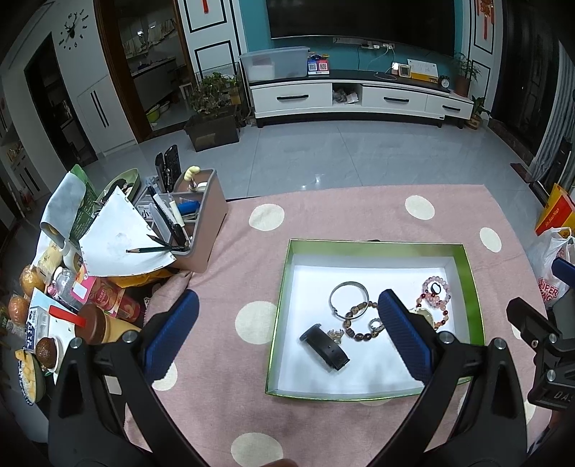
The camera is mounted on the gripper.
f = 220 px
Question: Between the point at (x=380, y=212) and the point at (x=463, y=199), how far is it? (in metres)
Answer: 0.25

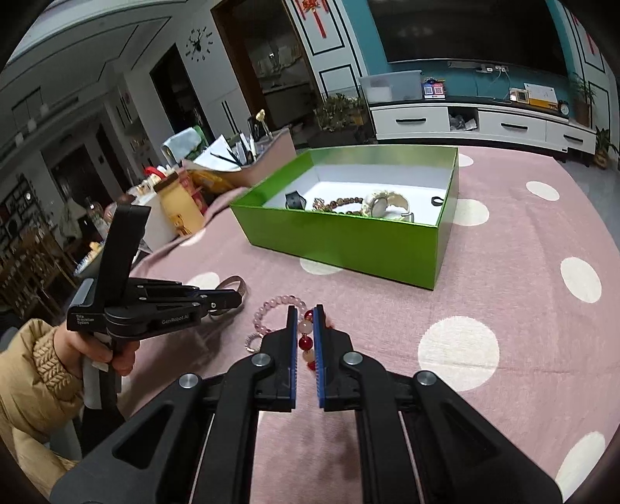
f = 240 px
Question: Between the point at (x=134, y=389) and the point at (x=208, y=164), how far is it? (in metres)
Answer: 0.47

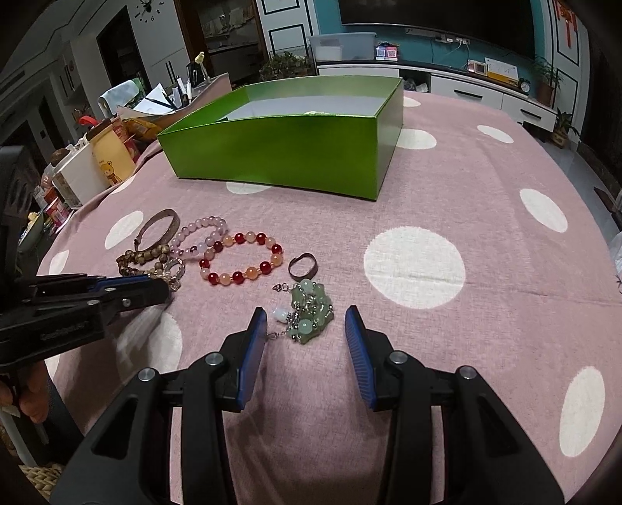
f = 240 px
Question: Between the point at (x=418, y=175) and the point at (x=225, y=103), how far is it? (in metres)
Answer: 0.32

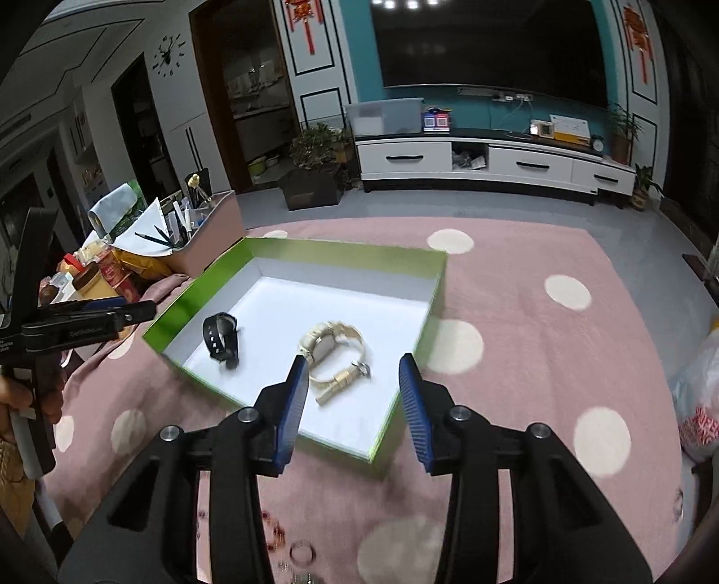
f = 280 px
Question: Between the point at (x=403, y=79) and the point at (x=417, y=372), how far is it? (in metres)
Answer: 1.98

